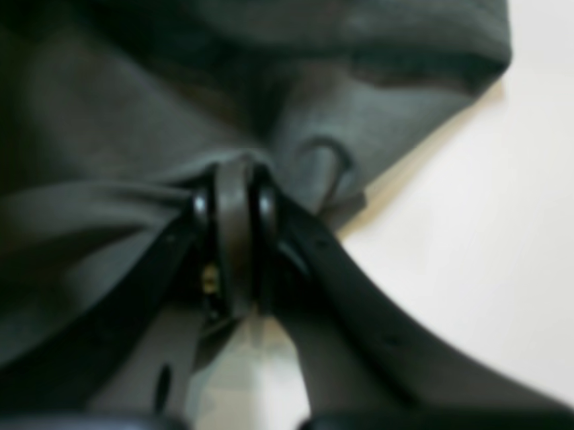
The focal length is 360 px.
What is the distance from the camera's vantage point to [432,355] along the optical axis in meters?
0.057

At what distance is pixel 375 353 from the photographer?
0.056 metres

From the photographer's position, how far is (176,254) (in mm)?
78

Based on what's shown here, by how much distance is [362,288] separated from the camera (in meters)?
0.071

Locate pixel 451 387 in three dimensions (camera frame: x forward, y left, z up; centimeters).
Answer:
(5.1, -2.2, -2.3)

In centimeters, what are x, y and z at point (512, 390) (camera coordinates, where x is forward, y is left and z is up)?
(5.2, -3.0, -2.4)

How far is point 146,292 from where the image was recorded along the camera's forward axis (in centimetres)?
6.6

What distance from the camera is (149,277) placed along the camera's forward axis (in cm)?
7.0

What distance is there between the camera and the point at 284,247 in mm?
85

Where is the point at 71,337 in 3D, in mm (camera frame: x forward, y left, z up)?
(54, 34, -19)

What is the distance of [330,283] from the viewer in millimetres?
71

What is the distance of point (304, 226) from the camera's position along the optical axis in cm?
8.9
